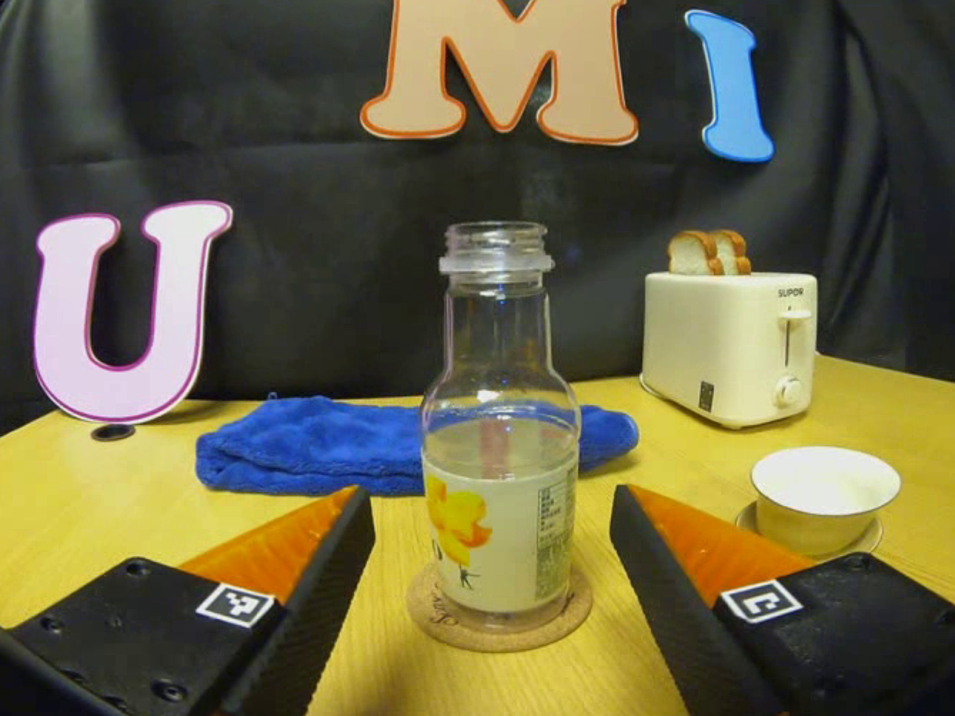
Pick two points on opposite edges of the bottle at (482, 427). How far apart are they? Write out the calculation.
Real span ≈ 5.0 cm
Edges: (421, 427), (580, 427)
Apparent span = 580 − 421 = 159 px
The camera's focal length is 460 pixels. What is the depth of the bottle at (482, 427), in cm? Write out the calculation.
Distance = focal length × real span / apparent span = 460 × 5.0 / 159 = 14.5 cm
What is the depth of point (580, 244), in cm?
55.5
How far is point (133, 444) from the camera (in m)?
0.314
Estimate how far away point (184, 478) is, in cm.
27.1
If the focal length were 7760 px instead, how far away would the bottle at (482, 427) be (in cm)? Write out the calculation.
Distance = focal length × real span / apparent span = 7760 × 5.0 / 159 = 244.0 cm
